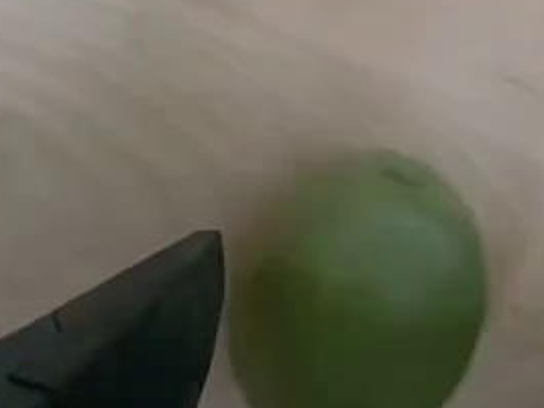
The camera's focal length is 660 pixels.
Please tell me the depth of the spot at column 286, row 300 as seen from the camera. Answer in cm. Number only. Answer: 13.5
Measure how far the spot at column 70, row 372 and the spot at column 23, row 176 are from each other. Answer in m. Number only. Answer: 0.082
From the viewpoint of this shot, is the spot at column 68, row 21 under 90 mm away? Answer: no
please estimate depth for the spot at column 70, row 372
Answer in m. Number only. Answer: 0.066
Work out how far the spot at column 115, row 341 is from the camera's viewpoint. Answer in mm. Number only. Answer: 72
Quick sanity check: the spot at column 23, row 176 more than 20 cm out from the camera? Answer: no
